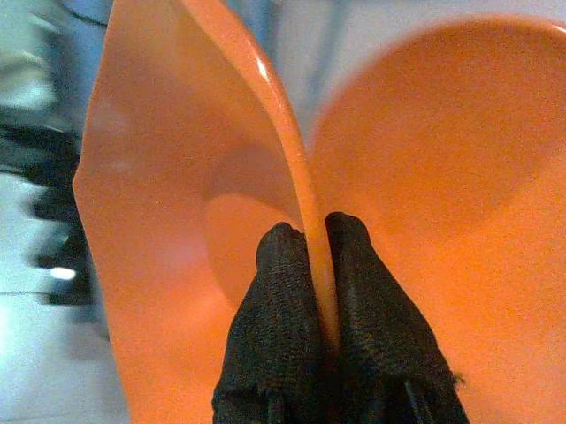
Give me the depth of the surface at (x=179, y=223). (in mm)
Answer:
About 203 mm.
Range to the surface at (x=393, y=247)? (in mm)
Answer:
About 193 mm.
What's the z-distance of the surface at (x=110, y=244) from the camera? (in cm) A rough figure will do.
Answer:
About 21 cm.
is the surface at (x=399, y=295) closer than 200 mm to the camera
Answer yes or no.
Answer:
Yes.
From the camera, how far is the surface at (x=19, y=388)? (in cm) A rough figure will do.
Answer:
About 61 cm.
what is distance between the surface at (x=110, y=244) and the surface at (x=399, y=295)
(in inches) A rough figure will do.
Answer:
About 8 in.
